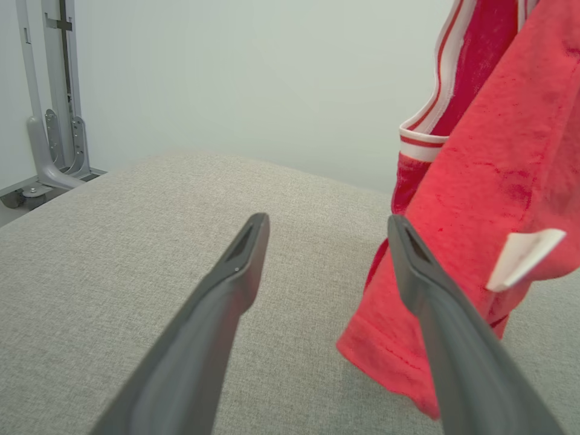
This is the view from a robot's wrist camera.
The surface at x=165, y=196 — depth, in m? 0.384 meters
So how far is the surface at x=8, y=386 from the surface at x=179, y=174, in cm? 30.4 centimeters
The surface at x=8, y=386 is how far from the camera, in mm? 192 millimeters
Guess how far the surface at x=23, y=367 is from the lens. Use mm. 201 millimeters
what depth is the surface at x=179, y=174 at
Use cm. 44.4 centimeters
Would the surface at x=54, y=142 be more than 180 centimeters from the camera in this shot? no
